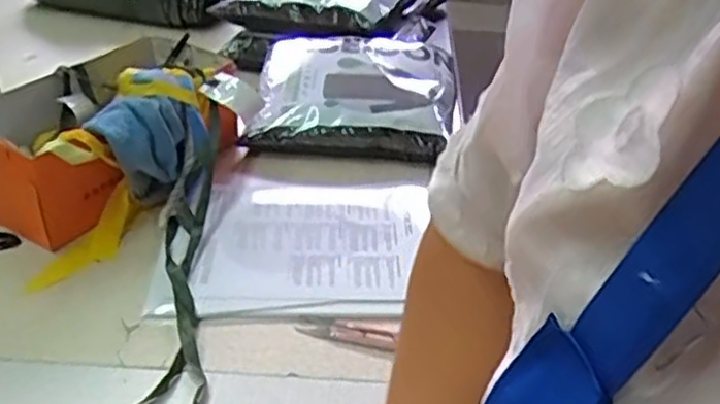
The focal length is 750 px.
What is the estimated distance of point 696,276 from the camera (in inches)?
8.24

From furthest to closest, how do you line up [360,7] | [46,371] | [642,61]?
[360,7] > [46,371] > [642,61]

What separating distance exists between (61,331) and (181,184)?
22.3cm

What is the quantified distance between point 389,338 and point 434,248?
26.4 cm

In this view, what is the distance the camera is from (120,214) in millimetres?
844

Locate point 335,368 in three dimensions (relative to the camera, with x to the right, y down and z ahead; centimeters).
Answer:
(-2.2, 15.0, 67.3)

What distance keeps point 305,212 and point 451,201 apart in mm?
487

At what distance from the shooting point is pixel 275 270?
78.6 centimetres

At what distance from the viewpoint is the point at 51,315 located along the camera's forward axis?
0.722 meters

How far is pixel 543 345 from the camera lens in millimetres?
253

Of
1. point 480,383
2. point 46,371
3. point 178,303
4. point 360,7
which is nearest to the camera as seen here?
point 480,383

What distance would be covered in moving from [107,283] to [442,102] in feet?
1.834

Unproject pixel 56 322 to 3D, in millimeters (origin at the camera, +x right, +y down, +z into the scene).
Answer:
(-290, 115, 713)

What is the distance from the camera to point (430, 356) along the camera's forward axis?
435mm

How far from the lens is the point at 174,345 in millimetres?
688

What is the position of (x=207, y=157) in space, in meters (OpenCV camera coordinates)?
(-0.175, -0.052, 0.858)

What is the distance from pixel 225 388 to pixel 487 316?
308mm

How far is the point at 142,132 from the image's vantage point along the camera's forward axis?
2.739 feet

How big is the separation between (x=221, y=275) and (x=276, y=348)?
4.82 inches

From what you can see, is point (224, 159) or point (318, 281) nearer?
point (318, 281)

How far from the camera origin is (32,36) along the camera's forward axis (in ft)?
4.406

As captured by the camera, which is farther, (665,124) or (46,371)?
(46,371)

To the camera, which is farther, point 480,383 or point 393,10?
point 393,10
